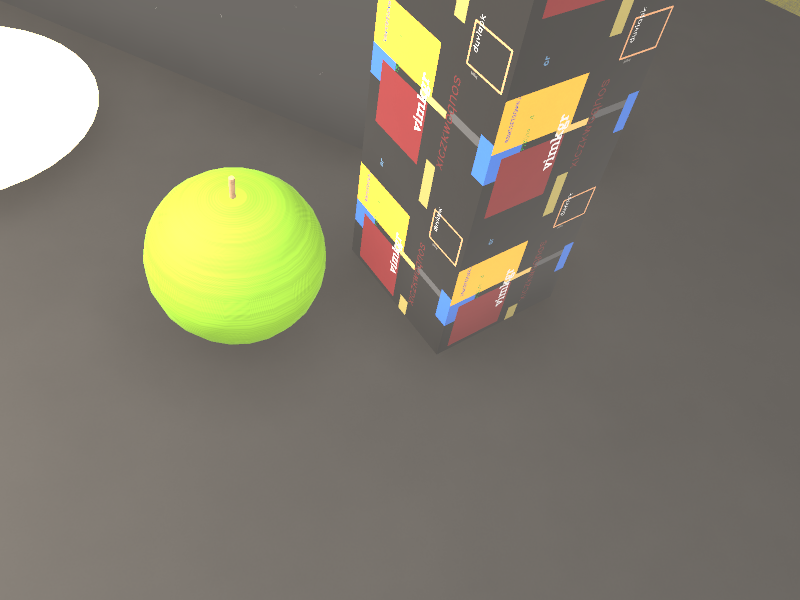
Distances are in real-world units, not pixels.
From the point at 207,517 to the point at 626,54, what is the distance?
231 mm

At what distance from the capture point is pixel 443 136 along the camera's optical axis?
285mm

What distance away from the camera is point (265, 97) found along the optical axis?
0.448 metres

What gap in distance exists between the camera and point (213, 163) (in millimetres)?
422

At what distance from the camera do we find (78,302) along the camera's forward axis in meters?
0.355

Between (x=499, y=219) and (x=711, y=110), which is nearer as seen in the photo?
(x=499, y=219)

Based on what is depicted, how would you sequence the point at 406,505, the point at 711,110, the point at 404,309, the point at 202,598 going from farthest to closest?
the point at 711,110 > the point at 404,309 > the point at 406,505 > the point at 202,598

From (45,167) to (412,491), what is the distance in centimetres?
24.2

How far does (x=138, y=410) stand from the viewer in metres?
0.324

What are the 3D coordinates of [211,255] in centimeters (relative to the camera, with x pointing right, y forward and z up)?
(-7.3, 29.9, 1.7)

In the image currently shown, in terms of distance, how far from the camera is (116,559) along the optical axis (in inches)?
11.24

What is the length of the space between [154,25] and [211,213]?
202mm

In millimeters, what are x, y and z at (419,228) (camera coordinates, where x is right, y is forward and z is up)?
(8, 327, 30)

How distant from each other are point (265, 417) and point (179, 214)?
0.092 meters

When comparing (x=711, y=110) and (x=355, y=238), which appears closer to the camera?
(x=355, y=238)

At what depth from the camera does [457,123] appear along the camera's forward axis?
0.274m

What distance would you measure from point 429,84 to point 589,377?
162 mm

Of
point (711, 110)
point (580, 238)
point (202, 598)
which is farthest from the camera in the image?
point (711, 110)

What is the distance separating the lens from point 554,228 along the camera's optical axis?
336 mm

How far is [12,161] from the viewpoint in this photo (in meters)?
0.391

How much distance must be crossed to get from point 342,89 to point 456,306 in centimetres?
15.5

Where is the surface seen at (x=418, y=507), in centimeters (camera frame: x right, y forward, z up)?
(0.7, 31.2, -8.4)

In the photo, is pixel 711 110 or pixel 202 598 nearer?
pixel 202 598
